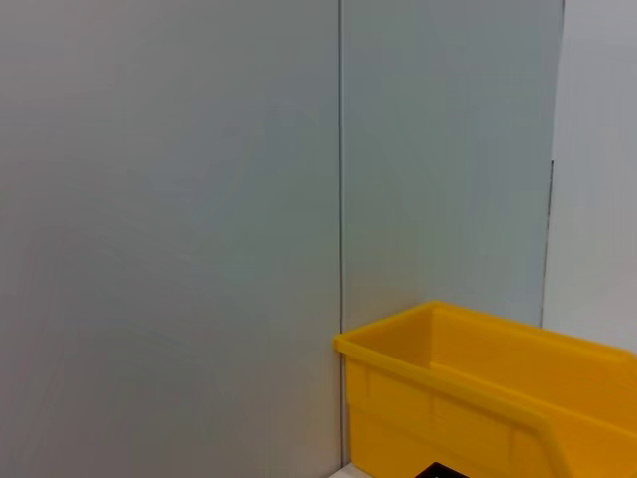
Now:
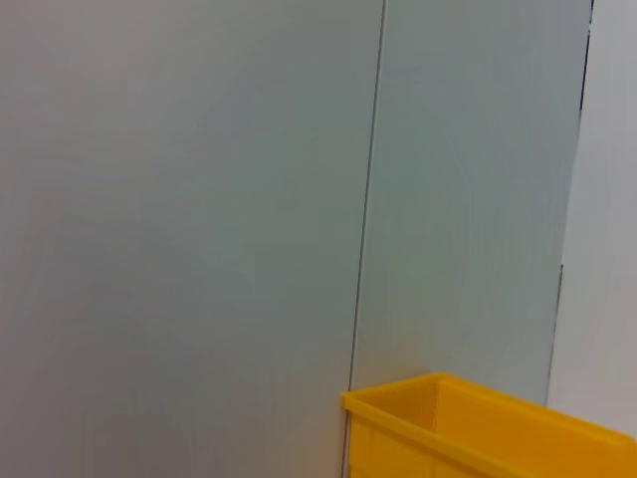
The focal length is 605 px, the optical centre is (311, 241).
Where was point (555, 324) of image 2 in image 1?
[548, 235]
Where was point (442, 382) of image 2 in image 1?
[436, 311]
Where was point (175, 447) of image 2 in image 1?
[165, 414]
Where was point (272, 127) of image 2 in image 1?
[228, 65]
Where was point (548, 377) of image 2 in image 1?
[543, 289]
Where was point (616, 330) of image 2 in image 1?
[610, 236]
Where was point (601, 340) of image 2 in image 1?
[595, 247]
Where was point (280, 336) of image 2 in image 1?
[263, 288]
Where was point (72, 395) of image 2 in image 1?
[45, 380]
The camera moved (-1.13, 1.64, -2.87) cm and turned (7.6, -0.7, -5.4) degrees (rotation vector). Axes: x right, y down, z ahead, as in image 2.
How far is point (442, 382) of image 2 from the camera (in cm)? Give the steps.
In image 1: (436, 311)
Lens distortion: small
With the camera's turn undone = (436, 311) rotated by (-7.6, 0.7, 5.4) degrees = (436, 407)
Parallax in y = 407 - 382 = 25 px
Pixels from centre = 407 - 241 = 166 px
Depth = (focal length · move down - pixels from centre · move ahead) / parallax = (605 · 1.64 - 166 · (-2.87)) / 25 = (992.2 - (-476.42)) / 25 = 1468.62 / 25 = 58.7 cm
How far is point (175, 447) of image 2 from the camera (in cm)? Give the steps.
In image 1: (165, 414)
Lens distortion: small
With the camera's turn undone = (165, 414) rotated by (-7.6, 0.7, 5.4) degrees = (146, 489)
Parallax in y = 489 - 447 = 42 px
Pixels from centre = 489 - 241 = 248 px
Depth = (focal length · move down - pixels from centre · move ahead) / parallax = (605 · 1.64 - 248 · (-2.87)) / 42 = (992.2 - (-711.76)) / 42 = 1703.96 / 42 = 40.6 cm
